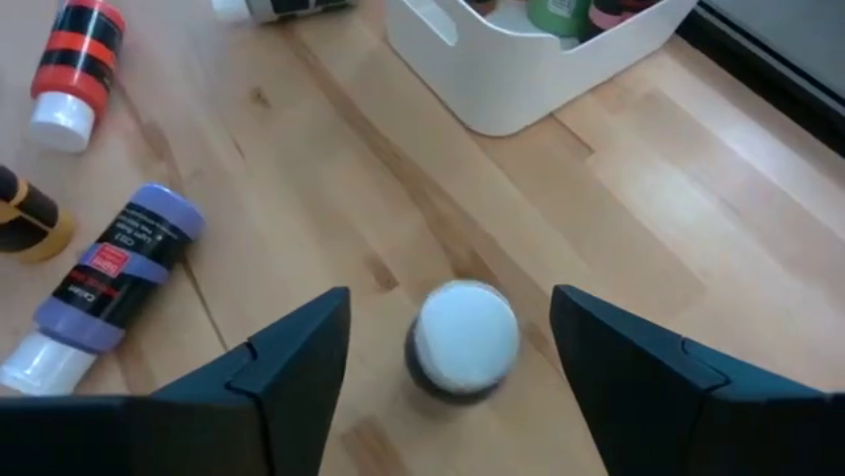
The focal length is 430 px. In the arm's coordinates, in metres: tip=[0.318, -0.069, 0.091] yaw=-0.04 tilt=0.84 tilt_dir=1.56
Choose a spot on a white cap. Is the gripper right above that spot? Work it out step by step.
White cap: at (461, 339)
Spot straight below the gripper: (460, 314)
Gap right in the image ~ 0.000 m
Gap up in the image ~ -0.006 m
Image right, in the arm's axes = (cos(yaw), sin(yaw)) = (cos(-0.04), sin(-0.04)) = (0.999, -0.040)
Image up, in the arm's axes = (-sin(yaw), cos(yaw)) = (0.040, 0.999)
Move = gap right * image right + gap up * image up = 0.000 * (0.999, -0.040) + (-0.006) * (0.040, 0.999) = (0.000, -0.006) m
Goal = tip + move = (0.318, -0.069) + (0.000, -0.006) = (0.318, -0.075) m
Distance to move = sqrt(0.000**2 + (-0.006)**2) = 0.006 m
Lined up (within 0.02 m)? 0.006 < 0.02, so yes
